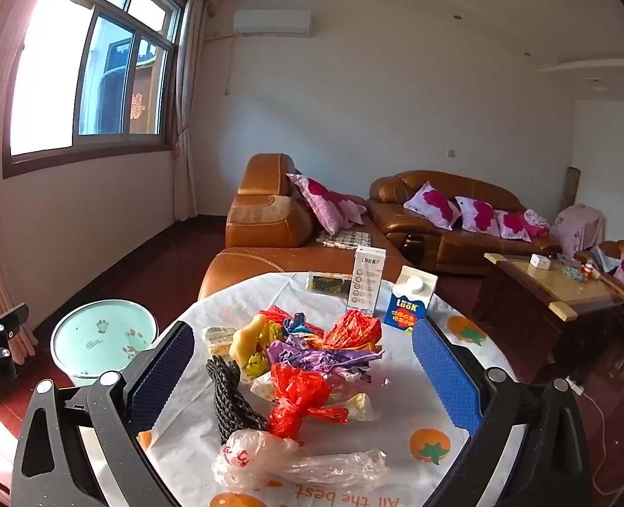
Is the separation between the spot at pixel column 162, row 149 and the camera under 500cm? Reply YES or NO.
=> YES
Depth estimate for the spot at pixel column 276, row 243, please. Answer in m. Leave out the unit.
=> 1.385
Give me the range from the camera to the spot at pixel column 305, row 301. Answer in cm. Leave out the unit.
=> 52.4
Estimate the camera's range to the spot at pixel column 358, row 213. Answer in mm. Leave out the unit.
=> 2094
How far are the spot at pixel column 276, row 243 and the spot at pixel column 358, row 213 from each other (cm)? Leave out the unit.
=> 93.8
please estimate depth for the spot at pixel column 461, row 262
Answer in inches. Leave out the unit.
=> 79.6
